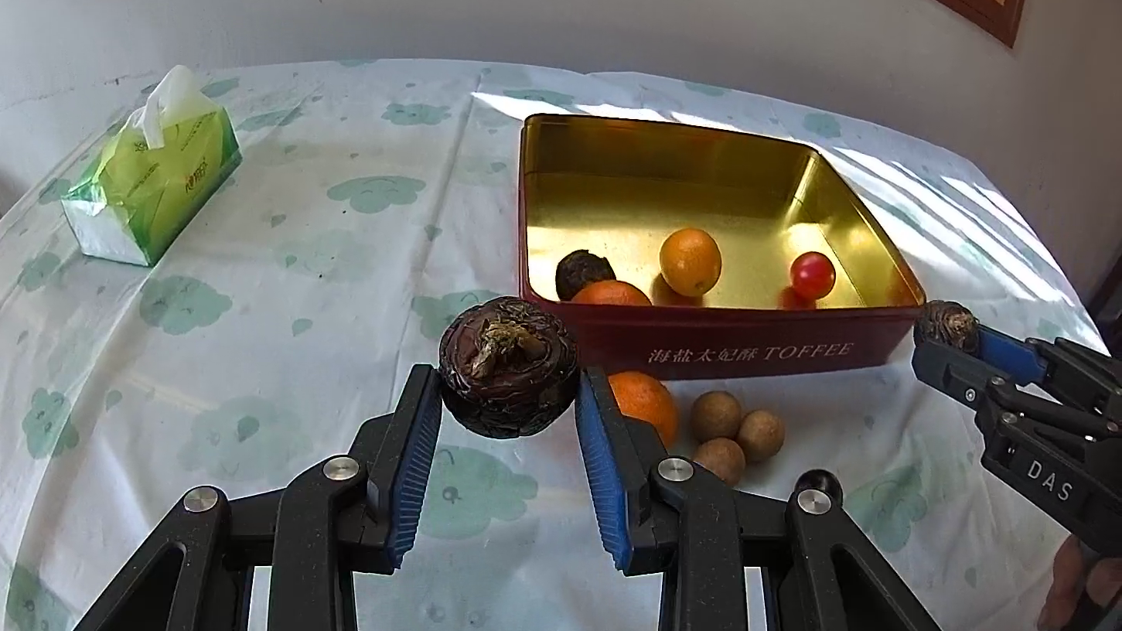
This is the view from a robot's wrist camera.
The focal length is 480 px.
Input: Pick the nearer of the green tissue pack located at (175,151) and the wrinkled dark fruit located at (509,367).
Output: wrinkled dark fruit
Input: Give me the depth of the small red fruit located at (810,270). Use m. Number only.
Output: 0.246
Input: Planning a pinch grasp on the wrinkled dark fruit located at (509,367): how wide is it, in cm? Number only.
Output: 3.4
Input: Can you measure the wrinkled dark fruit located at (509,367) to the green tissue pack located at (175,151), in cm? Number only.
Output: 31.0
